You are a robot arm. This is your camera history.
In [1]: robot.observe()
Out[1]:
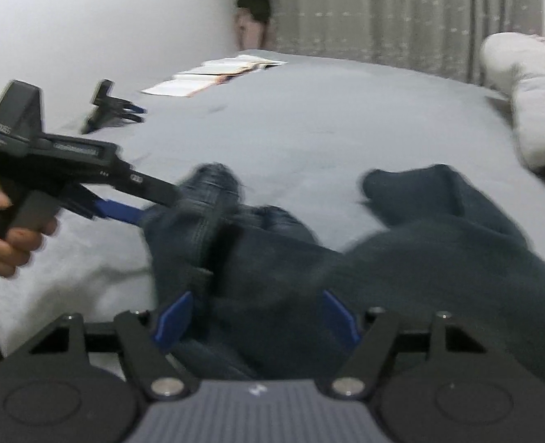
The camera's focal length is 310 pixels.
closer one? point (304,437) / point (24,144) Point (304,437).
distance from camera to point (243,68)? 50.0 inches.
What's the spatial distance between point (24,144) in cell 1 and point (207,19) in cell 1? 96.6 inches.
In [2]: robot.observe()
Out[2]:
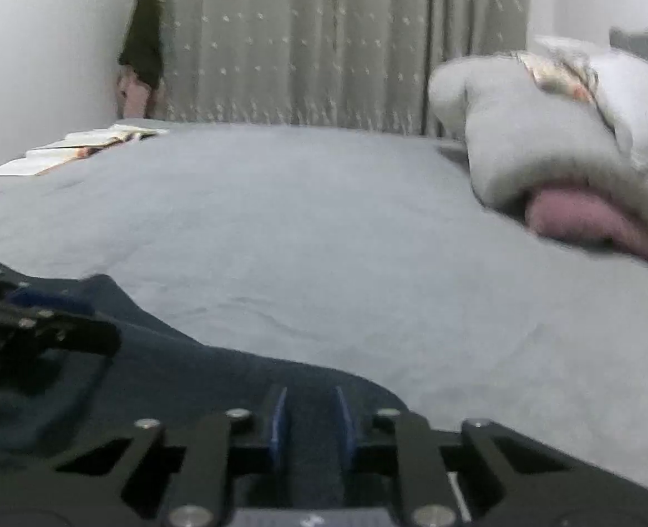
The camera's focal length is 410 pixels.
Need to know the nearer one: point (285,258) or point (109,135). Point (285,258).
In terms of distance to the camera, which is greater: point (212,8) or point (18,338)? Point (212,8).
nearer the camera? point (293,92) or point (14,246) Point (14,246).
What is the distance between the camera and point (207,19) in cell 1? 80.5 inches.
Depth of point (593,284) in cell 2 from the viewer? 16.4 inches.
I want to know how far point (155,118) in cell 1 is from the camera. 33.8 inches.
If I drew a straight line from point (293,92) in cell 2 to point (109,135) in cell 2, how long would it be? 56.6 inches.
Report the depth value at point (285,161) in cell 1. 21.9 inches.
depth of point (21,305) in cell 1 11.8 inches.
